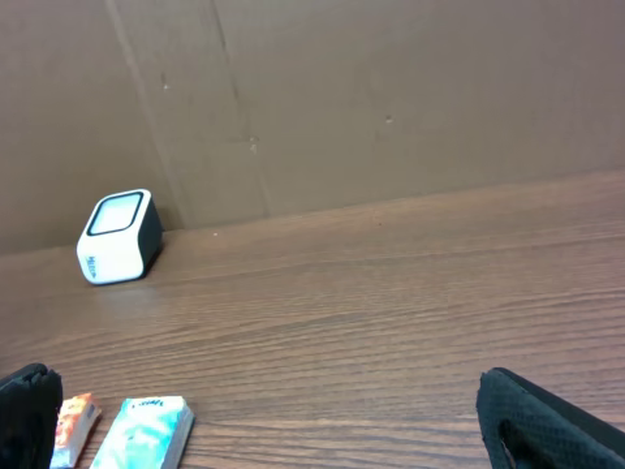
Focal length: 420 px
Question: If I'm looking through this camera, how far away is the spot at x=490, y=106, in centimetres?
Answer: 54.7 centimetres or so.

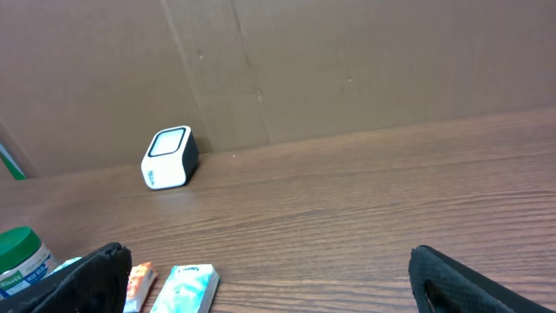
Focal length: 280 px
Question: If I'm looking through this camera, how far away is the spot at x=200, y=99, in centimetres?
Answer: 63.8 centimetres or so.

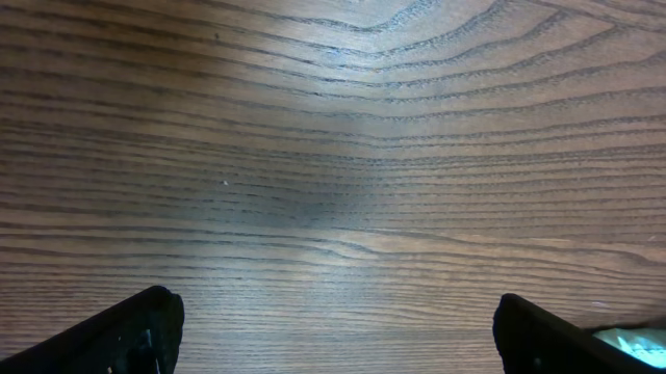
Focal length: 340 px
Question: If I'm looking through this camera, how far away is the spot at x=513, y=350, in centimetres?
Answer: 8.6 centimetres or so.

